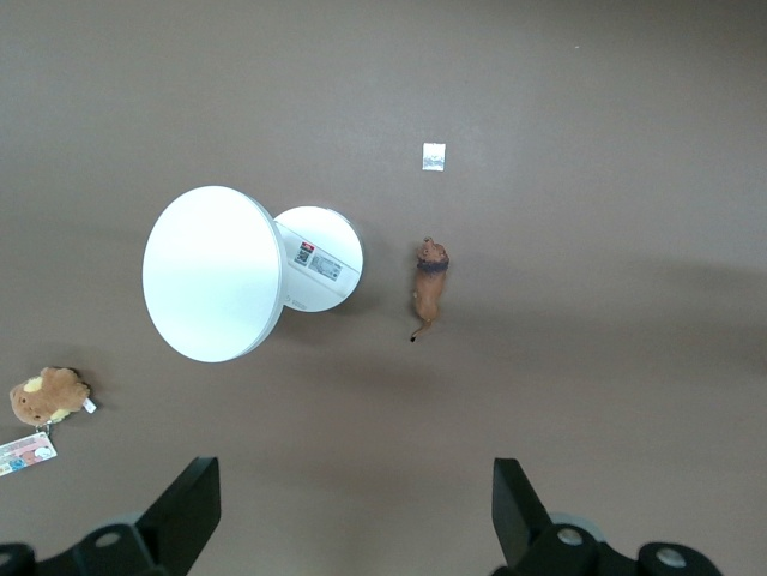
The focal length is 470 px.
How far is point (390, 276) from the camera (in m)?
0.55
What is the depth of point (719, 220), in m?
0.53
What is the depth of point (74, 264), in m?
0.55
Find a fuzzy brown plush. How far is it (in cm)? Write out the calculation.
Pixel: (56, 393)
Edge pixels: (37, 377), (62, 417)
Span in the image = sqrt((62 - 37)^2 + (417 - 377)^2) = 47 px
True span: about 5.6 cm
Distance = focal length * true span / span in the image = 470 * 5.6 / 47 = 56.0 cm
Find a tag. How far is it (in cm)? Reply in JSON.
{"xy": [19, 455], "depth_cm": 58.6}
